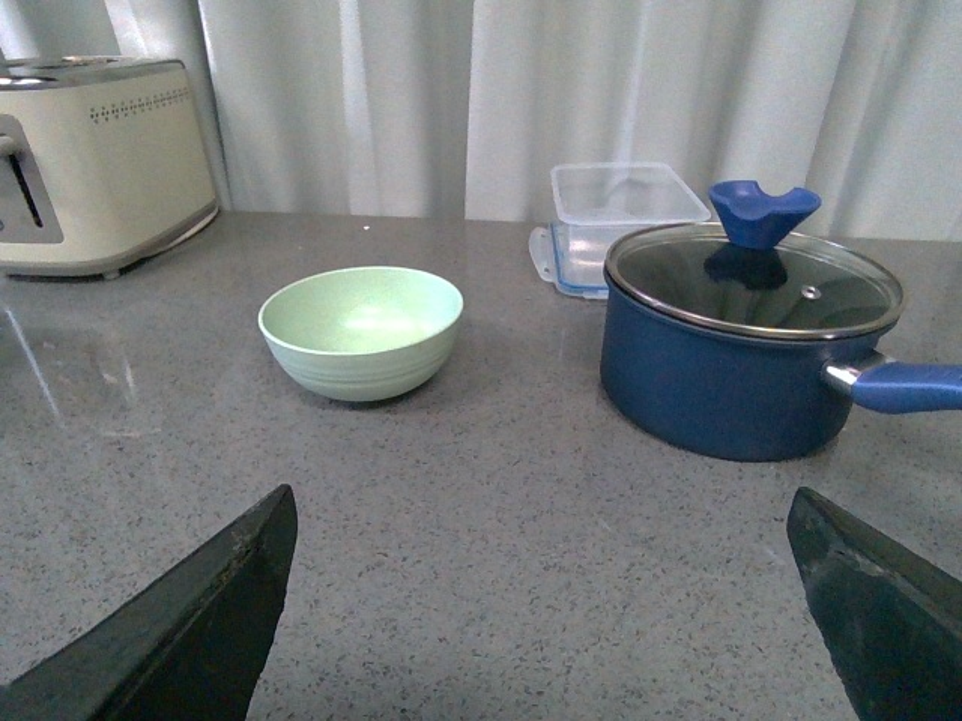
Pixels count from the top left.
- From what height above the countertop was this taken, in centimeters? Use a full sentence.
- The lens's height over the countertop is 22.1 cm.
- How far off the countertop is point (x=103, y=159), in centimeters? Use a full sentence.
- Measured up from the countertop, point (x=103, y=159) is at 11.1 cm.
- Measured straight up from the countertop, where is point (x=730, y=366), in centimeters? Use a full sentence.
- Relative to the countertop, the height of point (x=730, y=366) is 6.5 cm.
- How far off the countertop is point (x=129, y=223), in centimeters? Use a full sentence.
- Measured up from the countertop, point (x=129, y=223) is at 4.9 cm.
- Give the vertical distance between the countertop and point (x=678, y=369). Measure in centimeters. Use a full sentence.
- Measured up from the countertop, point (x=678, y=369) is at 5.4 cm.
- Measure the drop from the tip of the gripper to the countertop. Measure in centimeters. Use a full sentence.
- The fingertips are 15.0 cm off the countertop.
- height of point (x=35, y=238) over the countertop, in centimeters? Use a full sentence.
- Point (x=35, y=238) is 4.7 cm above the countertop.
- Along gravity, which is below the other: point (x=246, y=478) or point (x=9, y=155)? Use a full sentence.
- Of point (x=246, y=478) and point (x=9, y=155), point (x=246, y=478) is lower.
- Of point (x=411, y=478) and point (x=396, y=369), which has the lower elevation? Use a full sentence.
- The one that's lower is point (x=411, y=478).
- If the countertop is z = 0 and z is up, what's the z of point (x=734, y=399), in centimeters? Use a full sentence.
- Point (x=734, y=399) is 4.5 cm above the countertop.
